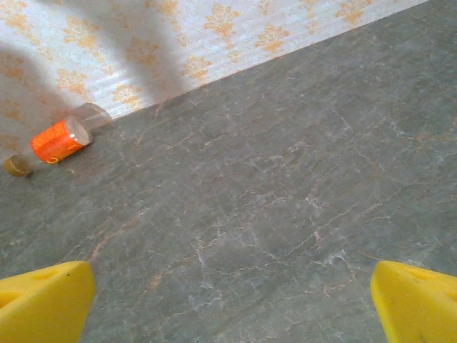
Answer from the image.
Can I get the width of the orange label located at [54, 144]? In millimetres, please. 73 mm.
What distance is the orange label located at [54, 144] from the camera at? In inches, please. 19.2 in.
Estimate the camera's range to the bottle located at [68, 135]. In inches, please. 19.1 in.
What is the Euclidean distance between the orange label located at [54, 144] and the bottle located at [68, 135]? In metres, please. 0.032 m.
